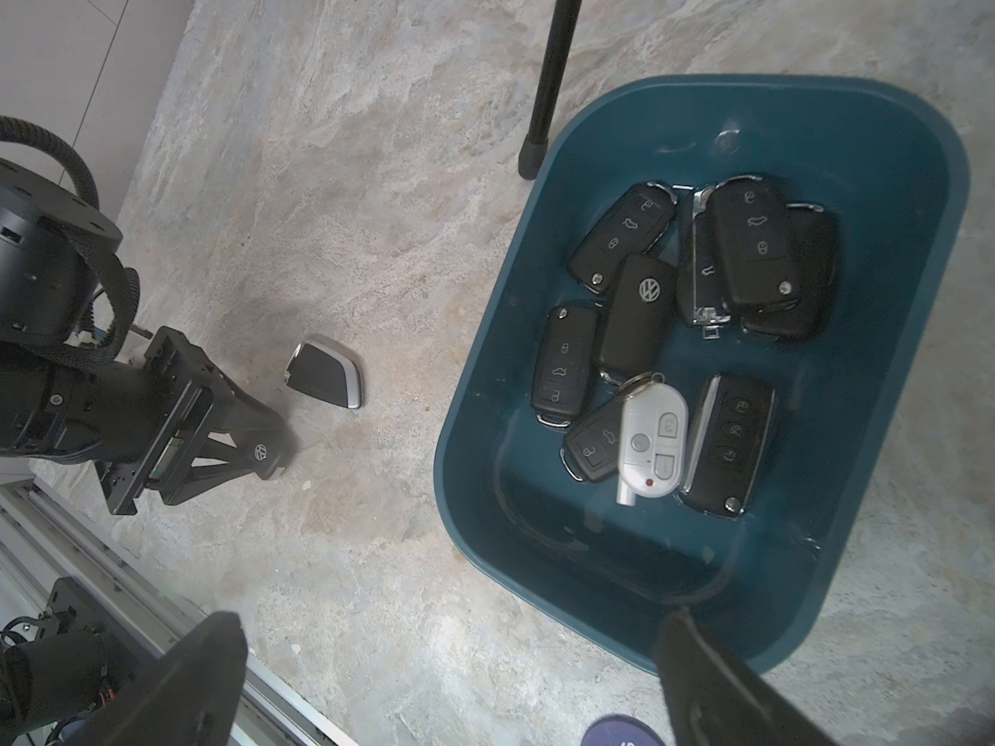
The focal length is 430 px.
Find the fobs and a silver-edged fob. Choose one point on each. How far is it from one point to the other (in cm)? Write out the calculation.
Fobs: at (635, 311), depth ~ 24.5 cm
Silver-edged fob: at (326, 380), depth ~ 34.3 cm
Difference across the image ~ 20.7 cm
Depth difference = 34.3 - 24.5 = 9.8 cm
Total distance = sqrt(difference across the image**2 + depth difference**2) = sqrt(20.7**2 + 9.8**2) = 22.9 cm
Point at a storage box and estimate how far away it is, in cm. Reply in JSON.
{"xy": [489, 350], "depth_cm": 24.1}
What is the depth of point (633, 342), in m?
0.24
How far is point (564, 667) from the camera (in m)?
0.25
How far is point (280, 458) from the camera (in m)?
0.36
